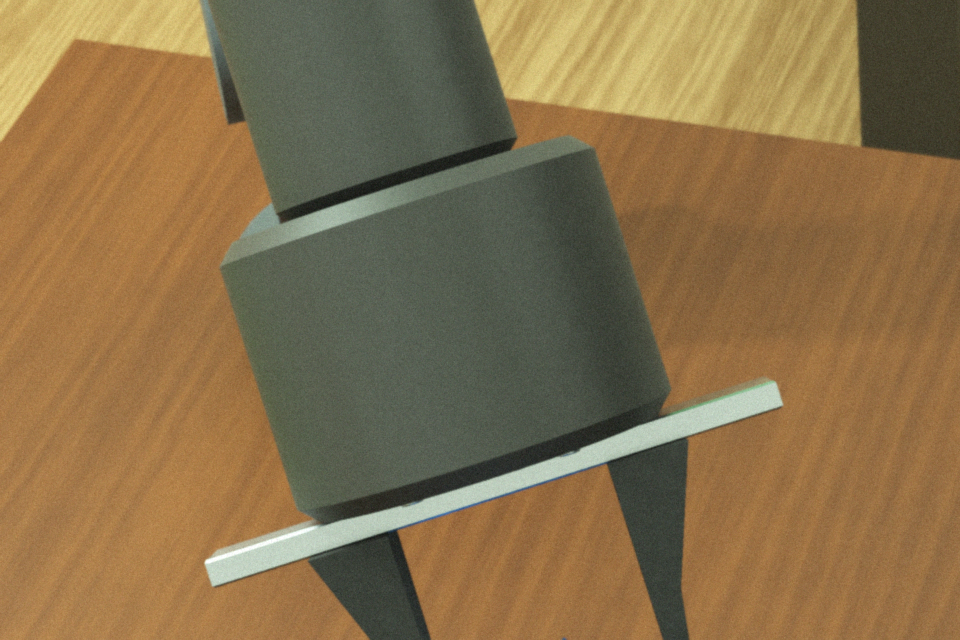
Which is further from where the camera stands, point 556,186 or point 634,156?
point 634,156

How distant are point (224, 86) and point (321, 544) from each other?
386 millimetres

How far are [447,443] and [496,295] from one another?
3.1cm

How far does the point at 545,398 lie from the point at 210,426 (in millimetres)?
490

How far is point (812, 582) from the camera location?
3.367 feet

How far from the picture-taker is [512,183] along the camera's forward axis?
637 millimetres

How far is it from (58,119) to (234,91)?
0.243 metres

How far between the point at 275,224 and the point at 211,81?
0.475ft

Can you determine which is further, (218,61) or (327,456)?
(218,61)

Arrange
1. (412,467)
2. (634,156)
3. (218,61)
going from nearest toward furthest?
(412,467)
(218,61)
(634,156)

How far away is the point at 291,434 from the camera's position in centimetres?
65.3

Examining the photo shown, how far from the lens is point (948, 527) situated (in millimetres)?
1038

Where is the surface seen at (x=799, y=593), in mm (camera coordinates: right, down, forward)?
(103, 88, 1023)

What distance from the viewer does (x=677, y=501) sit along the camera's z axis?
65.6 centimetres

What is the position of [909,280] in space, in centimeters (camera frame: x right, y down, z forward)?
(15.3, -1.4, 113.1)

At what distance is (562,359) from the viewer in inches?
25.08

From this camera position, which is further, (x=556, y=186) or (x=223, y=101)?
(x=223, y=101)

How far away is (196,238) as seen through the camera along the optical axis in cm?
119.1

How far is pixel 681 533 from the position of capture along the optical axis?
65.7cm

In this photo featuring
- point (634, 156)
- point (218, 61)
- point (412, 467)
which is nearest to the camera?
point (412, 467)

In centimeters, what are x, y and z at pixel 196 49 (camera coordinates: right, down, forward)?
(-22.5, -21.5, 252.8)

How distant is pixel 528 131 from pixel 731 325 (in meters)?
0.139

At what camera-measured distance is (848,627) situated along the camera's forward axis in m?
1.010
